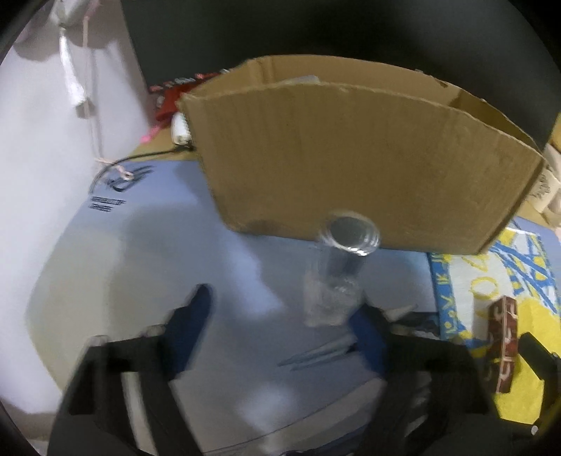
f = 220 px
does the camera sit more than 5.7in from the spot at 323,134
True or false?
false
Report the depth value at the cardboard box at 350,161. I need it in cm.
It's roughly 9.2cm from the lens.
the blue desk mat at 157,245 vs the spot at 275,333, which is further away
The blue desk mat at 157,245.
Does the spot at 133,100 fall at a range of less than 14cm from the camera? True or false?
false
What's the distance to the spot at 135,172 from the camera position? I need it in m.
I'd estimate 0.247m.
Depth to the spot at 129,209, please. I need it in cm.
19.8cm, roughly.
